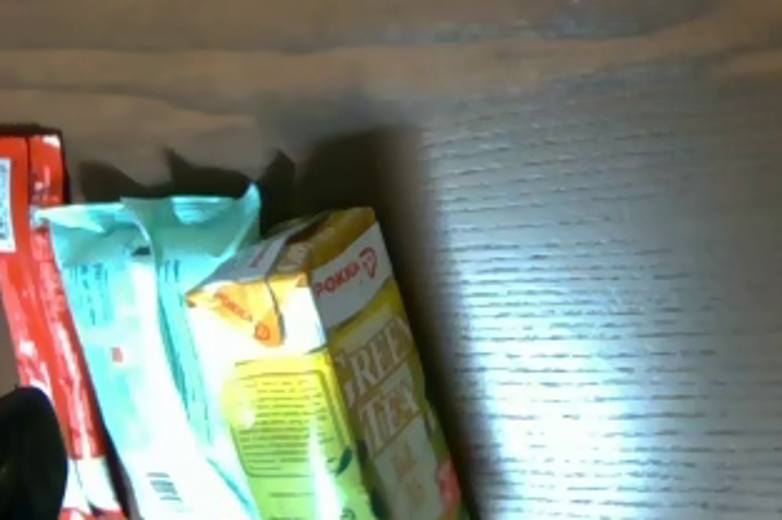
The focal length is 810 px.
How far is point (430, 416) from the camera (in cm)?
25.5
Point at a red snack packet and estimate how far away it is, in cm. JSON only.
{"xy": [18, 163], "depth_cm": 28.1}
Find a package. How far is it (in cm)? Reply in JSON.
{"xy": [296, 311], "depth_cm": 20.8}
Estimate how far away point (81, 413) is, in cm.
29.7
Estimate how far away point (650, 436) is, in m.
0.25
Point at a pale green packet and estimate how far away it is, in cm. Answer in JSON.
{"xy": [141, 248], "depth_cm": 25.3}
